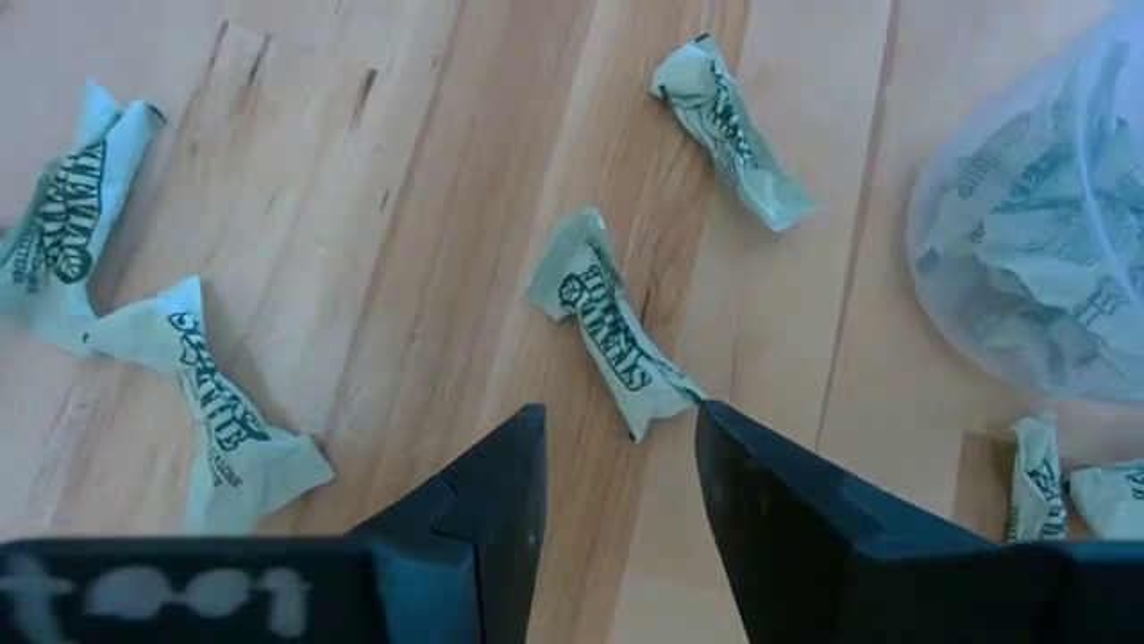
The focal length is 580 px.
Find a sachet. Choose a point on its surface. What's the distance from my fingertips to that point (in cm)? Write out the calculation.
Where the fingertips would meet: pixel (629, 429), depth ≈ 11.0 cm
Sachet: pixel (608, 322), depth ≈ 13.8 cm
Ahead = object depth - fingertip depth = 13.8 - 11.0 = 2.8 cm
Right of the fingertips ≈ -0.2 cm
Down from the fingertips ≈ -2.0 cm
Distance = sqrt(ahead^2 + right^2 + down^2) = sqrt(2.8^2 + (-0.2)^2 + (-2.0)^2) = 3.4 cm
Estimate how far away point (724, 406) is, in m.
0.105
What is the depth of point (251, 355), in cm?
13.2
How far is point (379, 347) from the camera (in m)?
0.137
